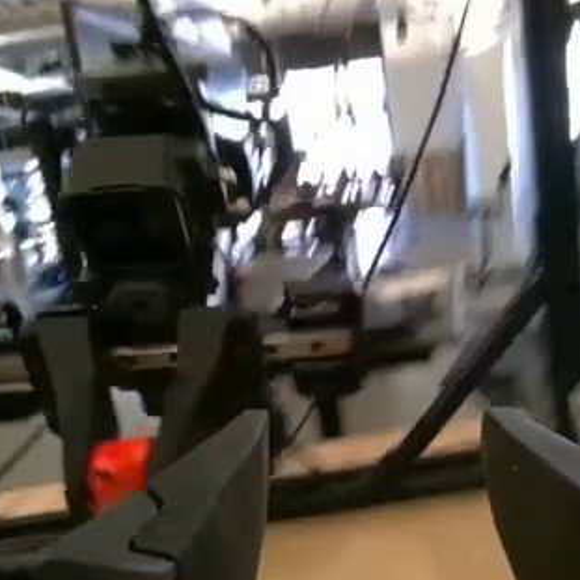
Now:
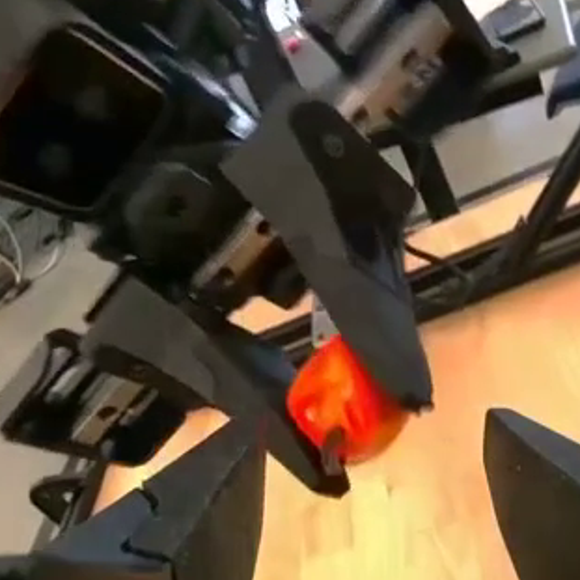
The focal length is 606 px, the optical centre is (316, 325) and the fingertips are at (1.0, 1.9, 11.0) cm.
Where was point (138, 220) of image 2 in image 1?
[119, 293]
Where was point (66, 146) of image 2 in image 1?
[121, 229]
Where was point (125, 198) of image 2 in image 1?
[115, 278]
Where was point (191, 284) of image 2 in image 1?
[108, 350]
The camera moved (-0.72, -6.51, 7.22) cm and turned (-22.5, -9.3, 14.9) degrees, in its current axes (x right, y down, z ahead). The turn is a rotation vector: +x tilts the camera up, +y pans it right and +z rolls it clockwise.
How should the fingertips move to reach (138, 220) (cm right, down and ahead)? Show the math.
Same point in image 1: (119, 293)
Lens distortion: small
Corrected for the turn = (119, 293) rotated by (22.5, 9.3, -14.9) degrees = (178, 89)
Disparity in y = 89 - 220 = -131 px
Pixels from centre = 89 - 325 = -236 px
Depth = (focal length * move down - pixels from centre * move ahead) / disparity = (606 * (-6.51) - (-236) * 7.22) / (-131) = (-3945.06 - (-1703.92)) / (-131) = -2241.14 / (-131) = 17.1 cm
Right of the camera = (x - centre x) * depth / focal length = (138 - 316) * 17.1 / 606 = -5.0 cm
Down from the camera = (y - centre y) * depth / focal length = (220 - 325) * 17.1 / 606 = -3.0 cm
Offset = (right, down, depth) - fingertips = (-5.0, -3.0, 17.1) - (1.0, 1.9, 11.0) = (-6.0, -4.9, 6.1) cm
Is that point where the fingertips would close? no
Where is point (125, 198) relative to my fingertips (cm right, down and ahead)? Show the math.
Same point in image 1: (115, 278)
Lens distortion: small
Corrected for the turn = (115, 278) rotated by (22.5, 9.3, -14.9) degrees = (168, 74)
Disparity in y = 74 - 198 = -124 px
Pixels from centre = 74 - 325 = -251 px
Depth = (focal length * move down - pixels from centre * move ahead) / disparity = (606 * (-6.51) - (-251) * 7.22) / (-124) = (-3945.06 - (-1812.22)) / (-124) = -2132.84 / (-124) = 17.2 cm
Right of the camera = (x - centre x) * depth / focal length = (125 - 316) * 17.2 / 606 = -5.4 cm
Down from the camera = (y - centre y) * depth / focal length = (198 - 325) * 17.2 / 606 = -3.6 cm
Offset = (right, down, depth) - fingertips = (-5.4, -3.6, 17.2) - (1.0, 1.9, 11.0) = (-6.4, -5.5, 6.2) cm
Is that point where the fingertips would close? no
